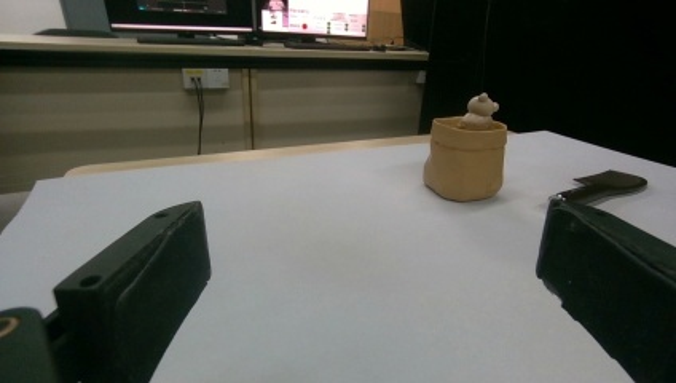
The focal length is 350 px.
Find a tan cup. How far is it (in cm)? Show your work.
Position in the image: (464, 158)
Edges: (430, 156), (503, 162)
Span in pixels = sqrt((503 - 430)^2 + (162 - 156)^2) = 73 px
True span: about 7.5 cm
Depth = focal length * true span / span in pixels = 350 * 7.5 / 73 = 36.0 cm
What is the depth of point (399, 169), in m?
0.444
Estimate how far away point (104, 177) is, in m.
0.376
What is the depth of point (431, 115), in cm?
150.2
